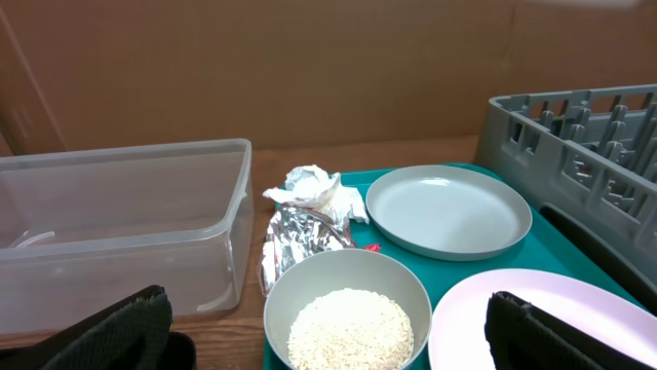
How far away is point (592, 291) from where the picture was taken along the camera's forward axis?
276 millimetres

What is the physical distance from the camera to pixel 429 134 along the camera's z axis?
62.9 centimetres

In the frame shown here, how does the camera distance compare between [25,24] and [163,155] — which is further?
[25,24]

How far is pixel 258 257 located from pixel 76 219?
0.818 ft

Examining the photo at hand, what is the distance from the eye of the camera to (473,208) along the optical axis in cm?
41.8

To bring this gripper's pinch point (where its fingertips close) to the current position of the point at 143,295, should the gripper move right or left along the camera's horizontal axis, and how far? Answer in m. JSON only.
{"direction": "left", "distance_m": 0.046}

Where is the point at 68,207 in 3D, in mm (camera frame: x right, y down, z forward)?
(-325, 26, 409)

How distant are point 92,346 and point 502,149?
1.587 ft

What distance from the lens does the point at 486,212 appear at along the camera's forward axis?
0.411 metres

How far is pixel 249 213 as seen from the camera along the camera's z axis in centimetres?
37.3

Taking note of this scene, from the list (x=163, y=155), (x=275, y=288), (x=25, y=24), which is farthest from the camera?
(x=25, y=24)

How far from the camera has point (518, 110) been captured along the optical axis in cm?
49.3

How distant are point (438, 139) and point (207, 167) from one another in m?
0.425

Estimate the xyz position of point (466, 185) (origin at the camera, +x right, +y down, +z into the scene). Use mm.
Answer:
(186, -1, 454)

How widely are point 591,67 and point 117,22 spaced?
803 millimetres

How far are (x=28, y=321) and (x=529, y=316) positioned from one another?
14.84 inches

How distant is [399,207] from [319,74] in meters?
0.280

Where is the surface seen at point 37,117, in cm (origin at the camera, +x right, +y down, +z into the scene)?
(-52.6, -12.3, 59.2)

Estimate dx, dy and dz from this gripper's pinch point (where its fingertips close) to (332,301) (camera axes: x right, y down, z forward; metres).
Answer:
(0.003, 0.067, 0.194)

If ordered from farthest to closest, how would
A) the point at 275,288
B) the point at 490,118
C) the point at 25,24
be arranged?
the point at 25,24
the point at 490,118
the point at 275,288

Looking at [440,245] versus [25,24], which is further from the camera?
[25,24]

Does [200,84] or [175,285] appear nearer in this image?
[175,285]

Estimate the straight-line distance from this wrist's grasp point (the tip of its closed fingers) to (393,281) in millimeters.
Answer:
195

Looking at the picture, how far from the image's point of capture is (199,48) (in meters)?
0.541

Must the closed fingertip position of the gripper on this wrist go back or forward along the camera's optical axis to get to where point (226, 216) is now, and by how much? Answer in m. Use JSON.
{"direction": "forward", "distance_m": 0.164}

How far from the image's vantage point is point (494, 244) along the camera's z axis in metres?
0.359

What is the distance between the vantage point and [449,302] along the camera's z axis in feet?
0.894
